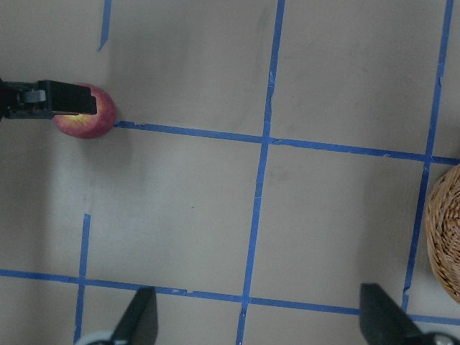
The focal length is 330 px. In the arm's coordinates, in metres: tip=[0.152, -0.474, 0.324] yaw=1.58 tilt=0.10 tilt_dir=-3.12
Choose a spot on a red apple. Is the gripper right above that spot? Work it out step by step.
Red apple: pixel (82, 126)
Going straight down, the gripper lands at: (241, 210)
Gap right in the picture ≈ -0.199 m
Gap up in the picture ≈ 0.119 m
Picture right, in the arm's axes = (cos(yaw), sin(yaw)) = (cos(1.58), sin(1.58)) = (-0.009, 1.000)
Picture up, in the arm's axes = (-sin(yaw), cos(yaw)) = (-1.000, -0.009)
Move = gap right × picture right + gap up × picture up = -0.199 × (-0.009, 1.000) + 0.119 × (-1.000, -0.009) = (-0.117, -0.200) m
Goal = tip + move = (0.152, -0.474) + (-0.117, -0.200) = (0.035, -0.674) m
Length of the move = √((-0.117)² + (-0.200)²) = 0.232 m
Lined up (within 0.02 m)? 0.232 ≥ 0.02, so no
